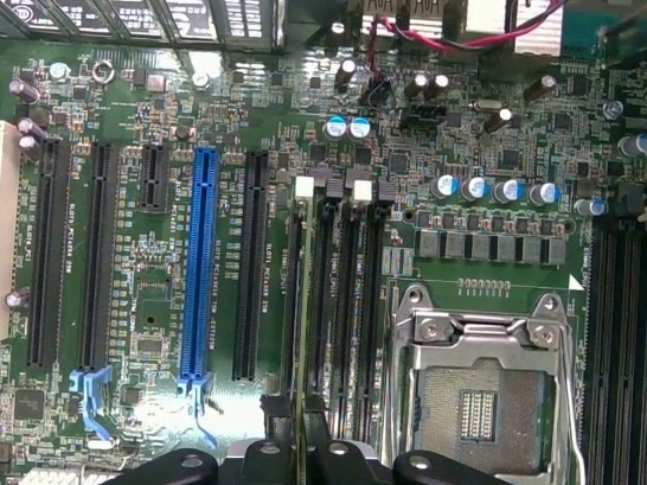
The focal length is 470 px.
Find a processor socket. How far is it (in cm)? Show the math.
Position in the image: (480, 399)
Endpoints: (385, 389), (573, 400)
Apparent size = sqrt((573 - 385)**2 + (400 - 389)**2) = 188 px
True size ~ 7.6 cm
Depth = focal length * true size / apparent size = 470 * 7.6 / 188 = 19.0 cm
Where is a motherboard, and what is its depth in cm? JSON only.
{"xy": [167, 80], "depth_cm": 19.1}
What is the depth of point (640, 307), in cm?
18.9
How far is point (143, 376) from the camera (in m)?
0.19
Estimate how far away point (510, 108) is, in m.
0.19
